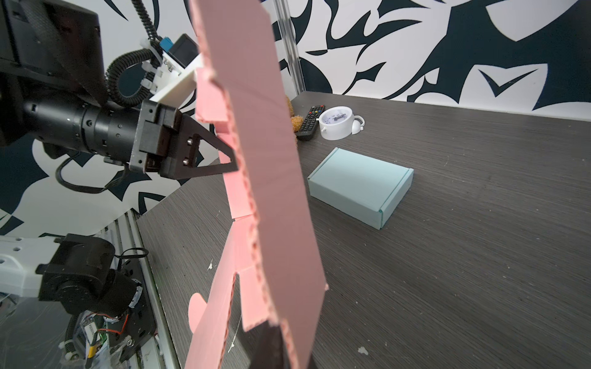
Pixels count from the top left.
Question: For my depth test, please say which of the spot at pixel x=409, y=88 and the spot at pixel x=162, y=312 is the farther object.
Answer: My answer is the spot at pixel x=409, y=88.

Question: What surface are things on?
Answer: A dark wood-grain tabletop

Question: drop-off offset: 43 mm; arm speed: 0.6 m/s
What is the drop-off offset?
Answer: The drop-off offset is 43 mm.

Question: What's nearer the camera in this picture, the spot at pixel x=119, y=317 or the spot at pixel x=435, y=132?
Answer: The spot at pixel x=119, y=317 is closer.

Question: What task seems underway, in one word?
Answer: Folding

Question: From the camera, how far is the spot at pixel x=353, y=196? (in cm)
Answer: Roughly 34.6 centimeters from the viewpoint.

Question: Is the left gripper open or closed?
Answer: The left gripper looks closed on the pink cardboard.

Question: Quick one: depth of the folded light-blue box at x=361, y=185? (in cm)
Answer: 35.6 centimeters.

